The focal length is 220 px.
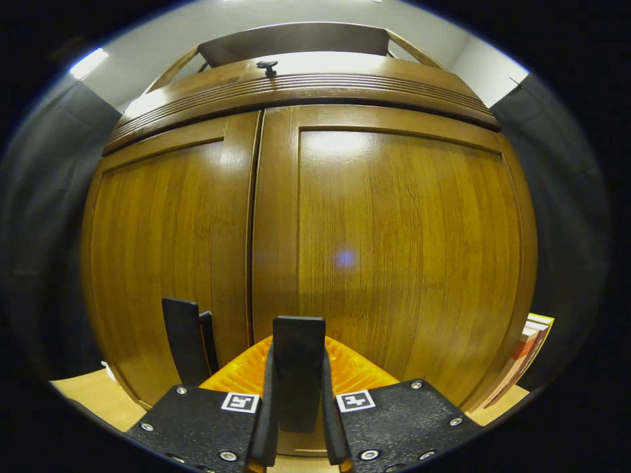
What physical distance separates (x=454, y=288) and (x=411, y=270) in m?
0.047

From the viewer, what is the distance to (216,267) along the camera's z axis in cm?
15.2

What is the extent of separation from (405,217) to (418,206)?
0.051ft

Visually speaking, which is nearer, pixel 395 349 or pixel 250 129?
pixel 395 349

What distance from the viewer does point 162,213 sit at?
0.529 ft

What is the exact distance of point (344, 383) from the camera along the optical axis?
0.250ft

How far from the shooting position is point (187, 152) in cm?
16.5

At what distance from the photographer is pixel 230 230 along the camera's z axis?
15.6 cm

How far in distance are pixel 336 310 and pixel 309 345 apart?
0.148 feet

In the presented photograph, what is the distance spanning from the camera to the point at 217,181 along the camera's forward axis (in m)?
0.160

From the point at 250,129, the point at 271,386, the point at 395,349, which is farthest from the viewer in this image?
the point at 250,129

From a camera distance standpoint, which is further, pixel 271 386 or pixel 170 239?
pixel 170 239

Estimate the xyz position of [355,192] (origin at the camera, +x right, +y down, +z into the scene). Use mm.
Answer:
(31, -38, 155)

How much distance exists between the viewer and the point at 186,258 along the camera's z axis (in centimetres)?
15.5

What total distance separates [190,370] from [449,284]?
0.721 ft

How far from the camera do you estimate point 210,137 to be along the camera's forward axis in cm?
16.6

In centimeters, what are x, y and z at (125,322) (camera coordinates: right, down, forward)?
(-22.0, 11.5, 15.0)

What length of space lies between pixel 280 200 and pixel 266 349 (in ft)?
0.397

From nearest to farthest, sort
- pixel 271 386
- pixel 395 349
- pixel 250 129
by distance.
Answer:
pixel 271 386
pixel 395 349
pixel 250 129

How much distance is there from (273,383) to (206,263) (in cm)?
11.7

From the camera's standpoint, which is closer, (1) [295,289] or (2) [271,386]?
(2) [271,386]

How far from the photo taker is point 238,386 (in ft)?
0.231

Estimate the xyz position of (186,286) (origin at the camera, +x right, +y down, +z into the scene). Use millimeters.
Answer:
(-110, 49, 152)
